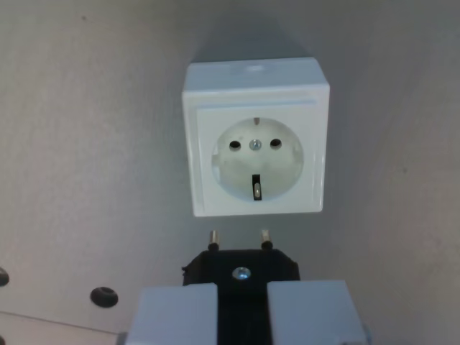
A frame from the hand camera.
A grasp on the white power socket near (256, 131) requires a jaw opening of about 58 millimetres.
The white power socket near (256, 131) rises 52 millimetres from the work surface.
